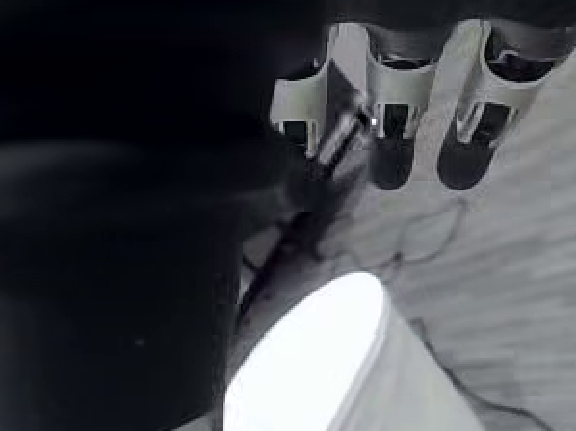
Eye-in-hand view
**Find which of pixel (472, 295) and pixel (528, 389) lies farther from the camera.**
pixel (472, 295)

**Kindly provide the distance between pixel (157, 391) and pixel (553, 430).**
approx. 35.8 in

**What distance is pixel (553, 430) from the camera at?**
approx. 31.9 in

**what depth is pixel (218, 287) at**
approx. 2.5 in

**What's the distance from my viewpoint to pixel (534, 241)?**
approx. 42.3 in

